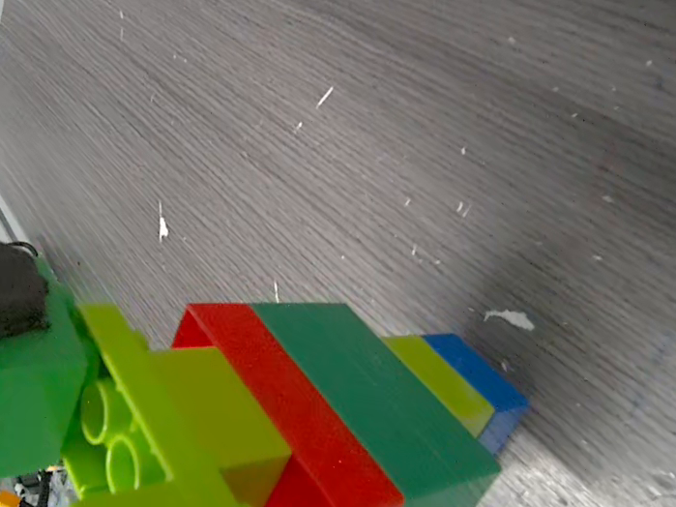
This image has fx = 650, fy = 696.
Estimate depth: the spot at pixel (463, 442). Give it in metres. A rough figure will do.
0.16
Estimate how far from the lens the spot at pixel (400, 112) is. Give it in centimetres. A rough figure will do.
24
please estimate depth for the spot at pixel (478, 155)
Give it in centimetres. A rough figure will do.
22
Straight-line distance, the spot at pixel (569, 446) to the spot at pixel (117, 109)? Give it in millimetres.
312
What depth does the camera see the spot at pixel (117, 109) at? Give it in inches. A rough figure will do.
15
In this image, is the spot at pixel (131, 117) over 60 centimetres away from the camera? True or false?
False
